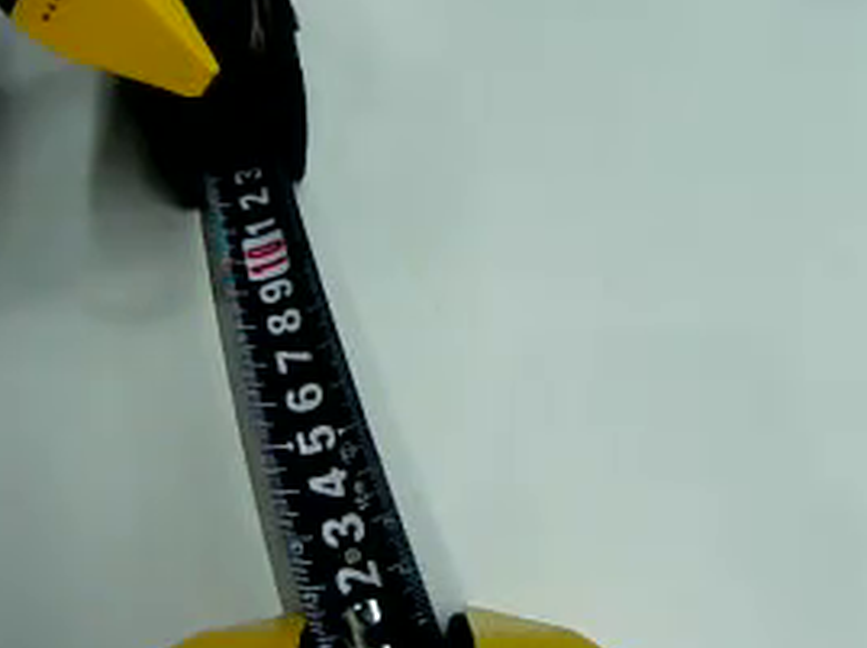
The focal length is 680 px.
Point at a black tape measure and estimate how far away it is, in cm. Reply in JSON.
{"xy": [320, 485], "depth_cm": 13.0}
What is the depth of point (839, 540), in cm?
12.5
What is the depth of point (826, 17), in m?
0.245
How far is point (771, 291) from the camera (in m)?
0.165
